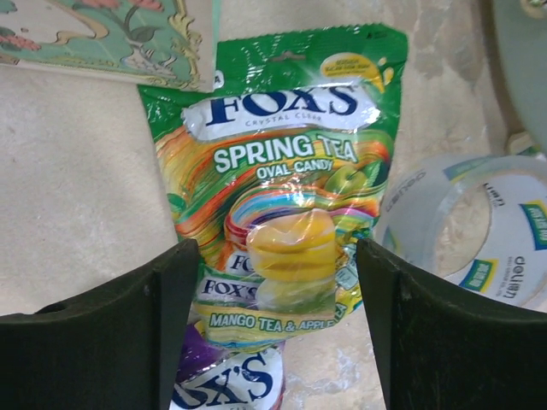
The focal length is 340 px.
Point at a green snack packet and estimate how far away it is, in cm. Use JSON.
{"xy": [274, 160], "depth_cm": 14.7}
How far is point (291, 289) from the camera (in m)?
0.14
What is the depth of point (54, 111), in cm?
16.0
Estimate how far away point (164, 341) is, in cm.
10.6
